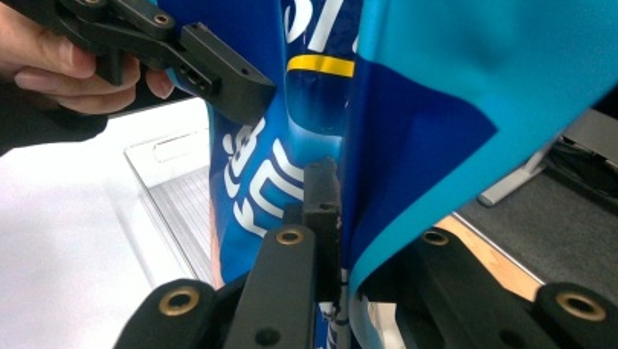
farther from viewpoint the spot at pixel x=66, y=92 vs the spot at pixel x=115, y=63 = spot at pixel x=66, y=92
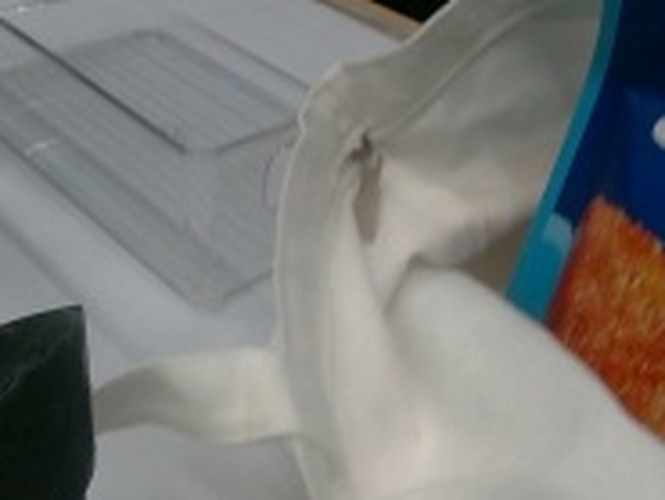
farther from viewpoint the spot at pixel x=512, y=455 vs the spot at pixel x=465, y=336 = spot at pixel x=465, y=336
